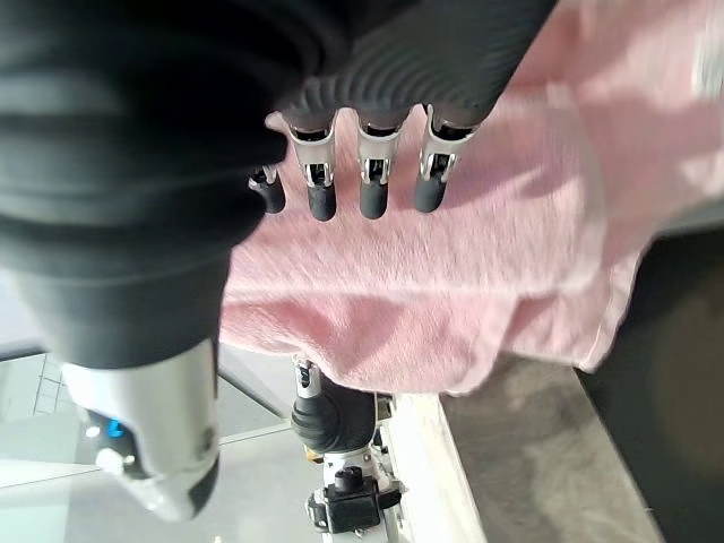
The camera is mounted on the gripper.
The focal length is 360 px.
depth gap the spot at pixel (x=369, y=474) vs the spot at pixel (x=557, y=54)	14 cm
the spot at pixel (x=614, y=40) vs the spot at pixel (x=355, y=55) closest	The spot at pixel (x=355, y=55)
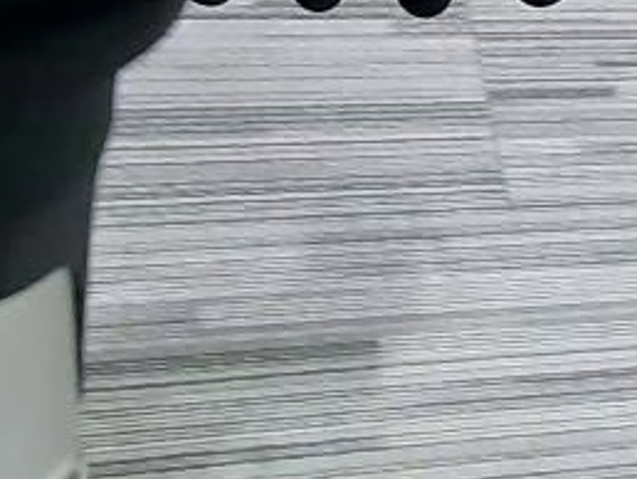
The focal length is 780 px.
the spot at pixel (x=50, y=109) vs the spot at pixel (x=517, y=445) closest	The spot at pixel (x=50, y=109)
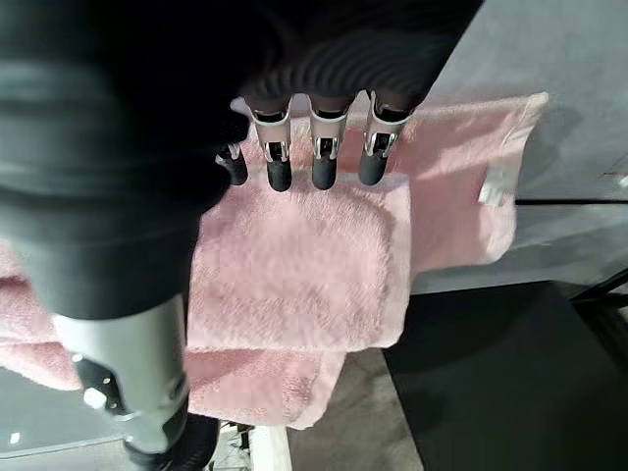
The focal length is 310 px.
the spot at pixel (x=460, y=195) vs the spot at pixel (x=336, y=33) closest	The spot at pixel (x=336, y=33)
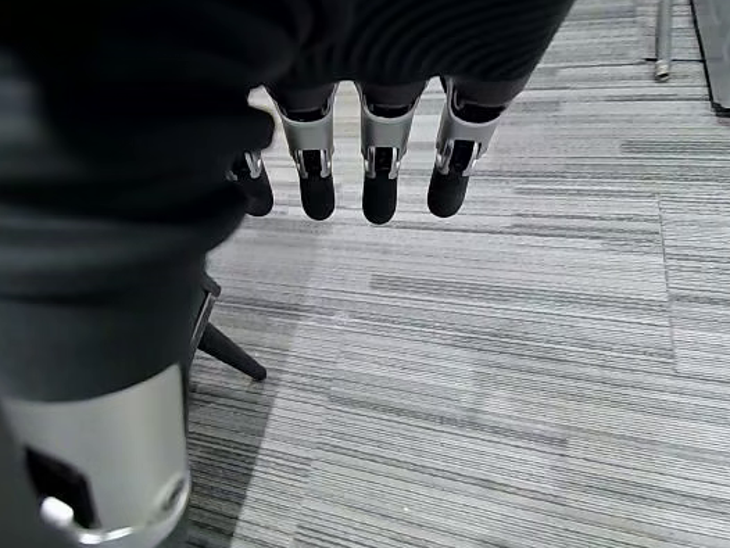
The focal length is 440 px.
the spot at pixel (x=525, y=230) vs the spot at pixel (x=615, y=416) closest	The spot at pixel (x=615, y=416)
